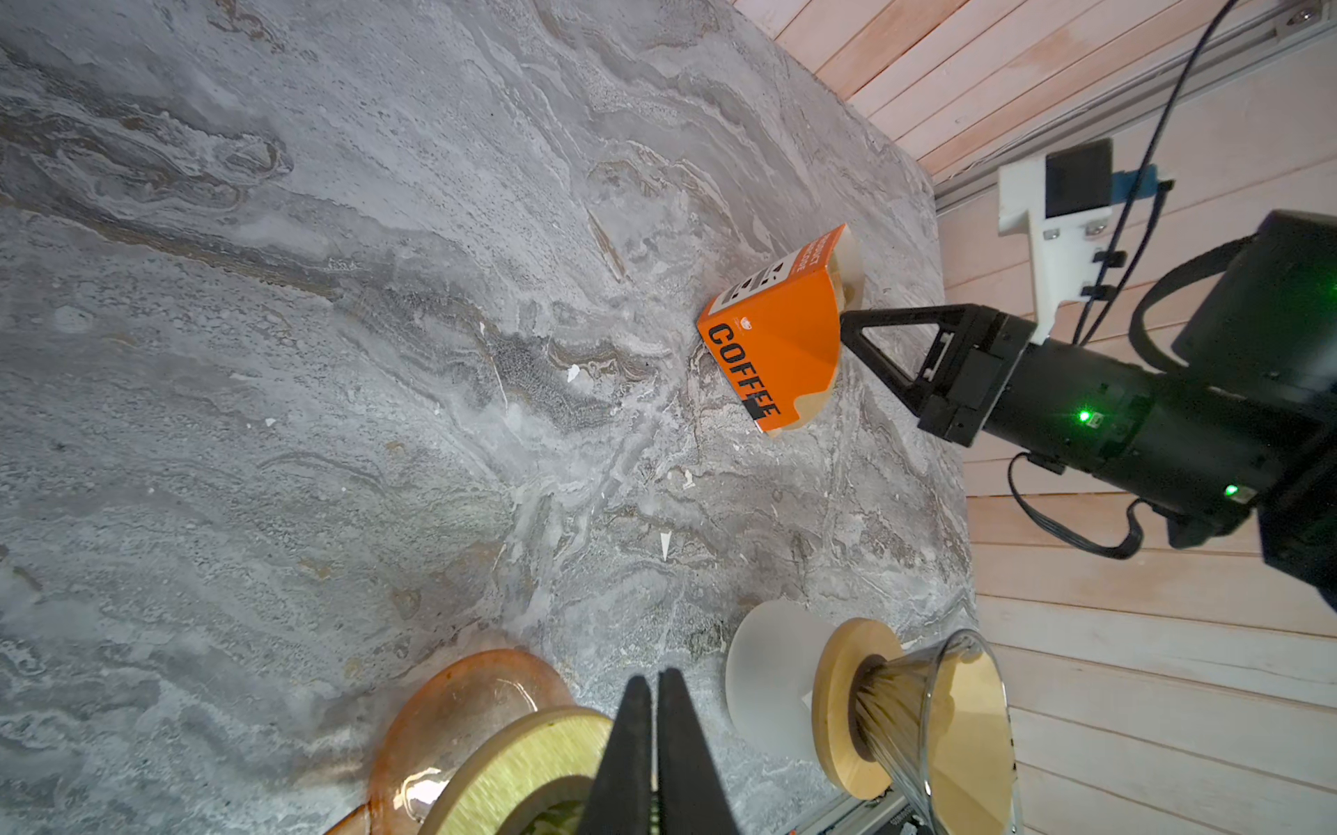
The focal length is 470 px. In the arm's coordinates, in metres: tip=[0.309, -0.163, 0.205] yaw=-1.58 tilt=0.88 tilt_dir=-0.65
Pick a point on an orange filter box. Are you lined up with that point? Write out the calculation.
Orange filter box: at (768, 325)
Spot straight below the gripper: (432, 596)
Offset right in the picture ≈ 0.199 m
Offset up in the picture ≈ 0.168 m
Picture right, in the arm's axes = (cos(yaw), sin(yaw)) = (cos(-1.58), sin(-1.58)) = (-0.009, -1.000)
Picture up, in the arm's axes = (-sin(yaw), cos(yaw)) = (1.000, -0.009)
Move = offset right × picture right + offset up × picture up = 0.199 × (-0.009, -1.000) + 0.168 × (1.000, -0.009) = (0.166, -0.201) m
Target = tip + move = (0.309, -0.163) + (0.166, -0.201) = (0.475, -0.364) m
Distance to move = √(0.166² + (-0.201)²) = 0.261 m
Lined up (within 0.02 m)? 0.261 ≥ 0.02, so no
